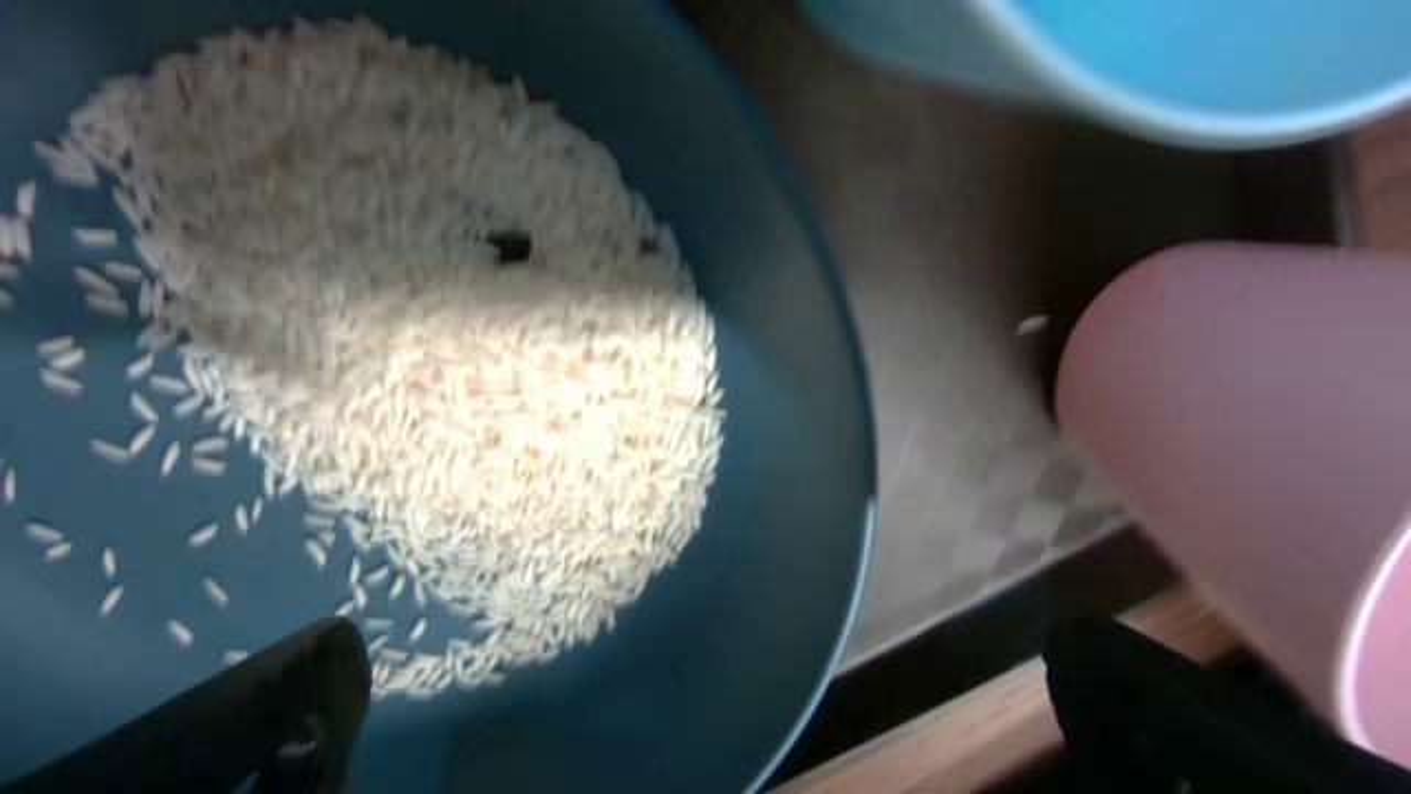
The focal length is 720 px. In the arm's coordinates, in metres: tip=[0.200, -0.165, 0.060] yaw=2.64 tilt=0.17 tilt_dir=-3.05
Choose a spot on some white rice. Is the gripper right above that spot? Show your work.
White rice: at (477, 395)
Where the gripper would land: (666, 459)
Error right in the picture ≈ -0.038 m
Error up in the picture ≈ 0.015 m
Picture right, in the arm's axes = (cos(yaw), sin(yaw)) = (cos(2.64), sin(2.64)) = (-0.877, 0.481)
Picture up, in the arm's axes = (-sin(yaw), cos(yaw)) = (-0.481, -0.877)
Move = error right × picture right + error up × picture up = -0.038 × (-0.877, 0.481) + 0.015 × (-0.481, -0.877) = (0.026, -0.031) m
New position = tip + move = (0.200, -0.165) + (0.026, -0.031) = (0.226, -0.196) m
Length of the move = √(0.026² + (-0.031)²) = 0.040 m
Lined up (within 0.02 m)? 0.040 ≥ 0.02, so no
